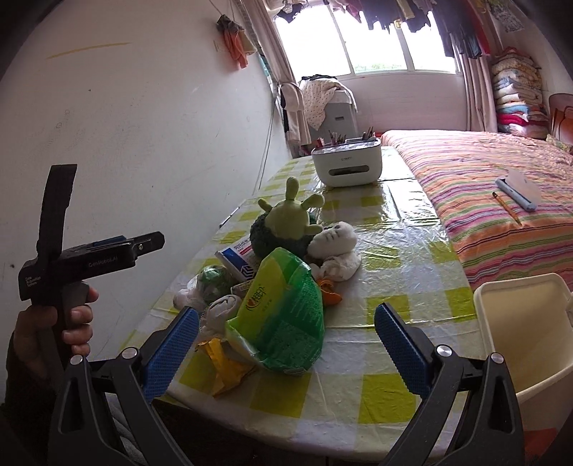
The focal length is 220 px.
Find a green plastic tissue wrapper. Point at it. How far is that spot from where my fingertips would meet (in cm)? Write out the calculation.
Where the fingertips would meet: pixel (288, 304), depth: about 12.9 cm
Green plastic tissue wrapper: pixel (277, 327), depth: about 22.6 cm
Ahead = object depth - fingertip depth = 22.6 - 12.9 = 9.7 cm
Right of the fingertips: about -1.0 cm
Down from the fingertips: about 5.3 cm
Total distance = sqrt(ahead^2 + right^2 + down^2) = sqrt(9.7^2 + (-1.0)^2 + 5.3^2) = 11.1 cm
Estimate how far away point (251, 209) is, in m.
0.674
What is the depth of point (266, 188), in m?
0.817
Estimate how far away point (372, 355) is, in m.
0.208
